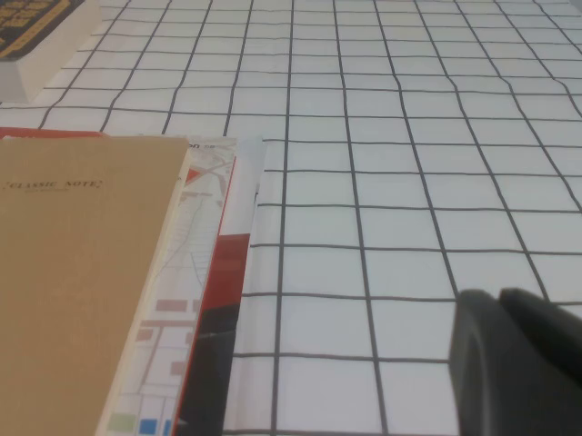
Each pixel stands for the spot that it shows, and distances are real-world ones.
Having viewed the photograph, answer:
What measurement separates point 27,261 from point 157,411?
0.106 meters

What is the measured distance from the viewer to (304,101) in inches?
17.68

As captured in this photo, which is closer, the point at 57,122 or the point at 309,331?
the point at 309,331

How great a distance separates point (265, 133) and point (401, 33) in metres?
0.235

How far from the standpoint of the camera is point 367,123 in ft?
1.388

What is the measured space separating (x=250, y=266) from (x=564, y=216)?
0.640 ft

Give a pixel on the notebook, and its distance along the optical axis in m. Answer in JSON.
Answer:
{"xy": [82, 272], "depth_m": 0.265}

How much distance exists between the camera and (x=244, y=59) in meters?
0.509

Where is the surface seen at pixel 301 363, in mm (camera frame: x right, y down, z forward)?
(8, 65, 255)

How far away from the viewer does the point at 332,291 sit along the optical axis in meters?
0.290

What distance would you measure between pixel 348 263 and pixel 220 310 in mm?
78

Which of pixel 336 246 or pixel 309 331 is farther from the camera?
pixel 336 246

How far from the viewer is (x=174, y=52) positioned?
20.43 inches

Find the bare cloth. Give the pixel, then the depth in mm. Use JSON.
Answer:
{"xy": [364, 146], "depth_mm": 397}

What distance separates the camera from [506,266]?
1.000 ft

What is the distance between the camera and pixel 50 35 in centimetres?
47.1

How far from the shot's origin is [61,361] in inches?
8.99

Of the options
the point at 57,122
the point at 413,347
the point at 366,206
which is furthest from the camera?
the point at 57,122

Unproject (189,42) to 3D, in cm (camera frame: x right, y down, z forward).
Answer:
(-9.1, -17.8, 53.8)
